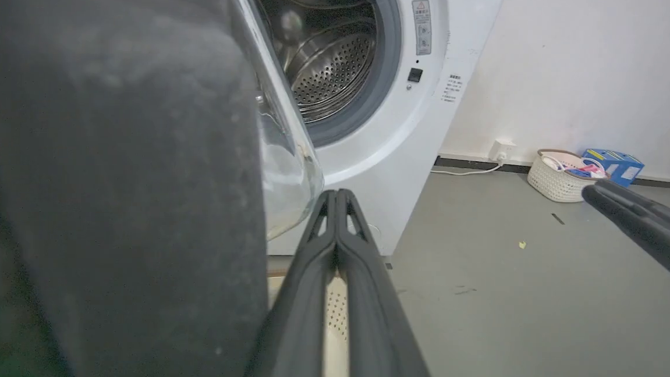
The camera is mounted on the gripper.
I need the depth offset of point (553, 133) relative to point (411, 289), please.
51.5cm
Guess how far point (486, 88) is from the lens.
107.5cm
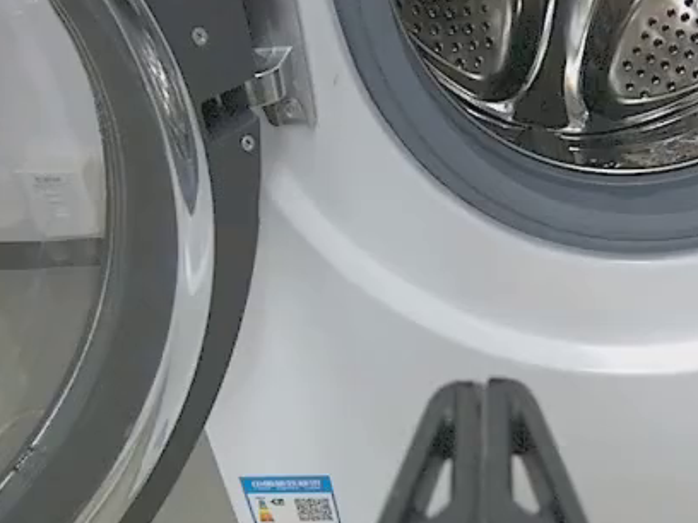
Guess how far point (55, 426) is from the lens.
37.6cm
